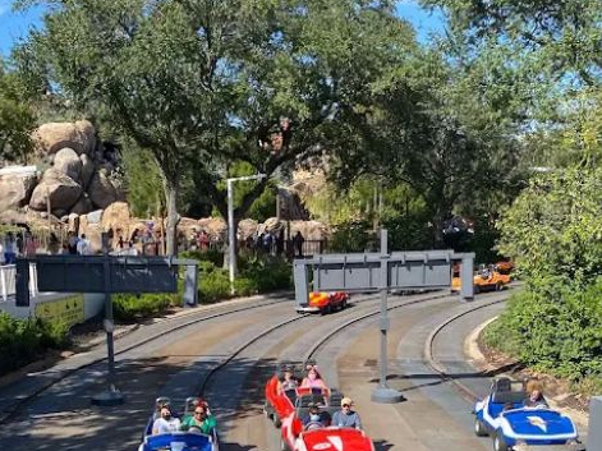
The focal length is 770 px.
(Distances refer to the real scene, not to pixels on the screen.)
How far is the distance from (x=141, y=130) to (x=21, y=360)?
1650 centimetres

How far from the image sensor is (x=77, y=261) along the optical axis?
1888 centimetres

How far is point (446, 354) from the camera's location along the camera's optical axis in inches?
1050

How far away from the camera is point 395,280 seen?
19536mm

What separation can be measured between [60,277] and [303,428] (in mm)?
8232

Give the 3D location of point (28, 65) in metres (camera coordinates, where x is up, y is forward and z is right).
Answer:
(7.12, 33.79, -12.12)

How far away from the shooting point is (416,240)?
180 feet

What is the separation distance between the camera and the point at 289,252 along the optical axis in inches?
2029

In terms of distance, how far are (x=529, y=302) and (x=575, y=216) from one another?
3952 millimetres

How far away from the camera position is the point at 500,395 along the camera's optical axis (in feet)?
50.8

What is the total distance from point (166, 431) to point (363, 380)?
969 centimetres

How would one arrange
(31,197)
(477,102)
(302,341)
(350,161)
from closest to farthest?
(477,102)
(302,341)
(350,161)
(31,197)

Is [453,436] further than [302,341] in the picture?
No

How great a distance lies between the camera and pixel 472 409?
1872 cm

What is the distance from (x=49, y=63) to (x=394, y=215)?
33.7 meters

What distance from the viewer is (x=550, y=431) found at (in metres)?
13.9

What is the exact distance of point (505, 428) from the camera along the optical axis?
46.5ft

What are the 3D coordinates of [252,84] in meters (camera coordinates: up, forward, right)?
(6.47, 35.47, -2.24)

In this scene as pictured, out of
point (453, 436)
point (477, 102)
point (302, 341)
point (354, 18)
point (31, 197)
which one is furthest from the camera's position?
point (31, 197)

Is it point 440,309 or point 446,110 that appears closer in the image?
point 446,110

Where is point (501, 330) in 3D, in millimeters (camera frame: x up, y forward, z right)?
(-3599, 26937, 6875)

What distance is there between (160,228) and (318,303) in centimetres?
2057

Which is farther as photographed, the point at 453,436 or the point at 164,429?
the point at 453,436
